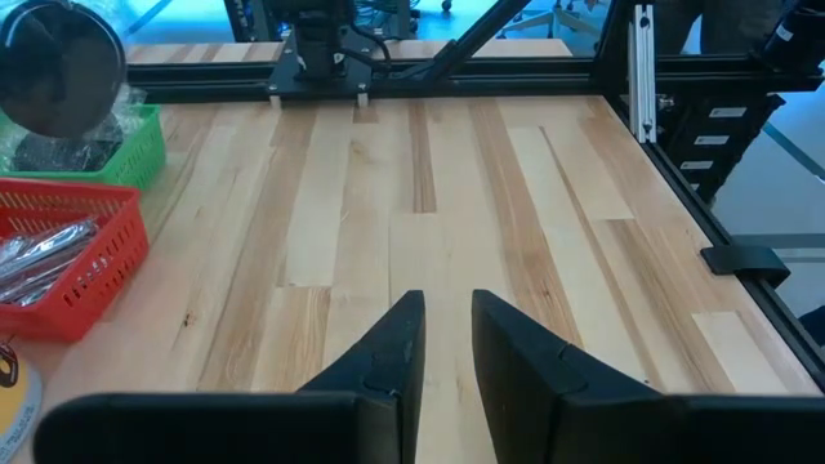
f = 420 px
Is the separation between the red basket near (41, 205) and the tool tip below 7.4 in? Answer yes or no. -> no
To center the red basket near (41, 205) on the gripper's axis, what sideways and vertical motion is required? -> left 12.3 in, down 1.4 in
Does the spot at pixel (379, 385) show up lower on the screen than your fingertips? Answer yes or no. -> yes
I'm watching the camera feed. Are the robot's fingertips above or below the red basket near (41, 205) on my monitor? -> below
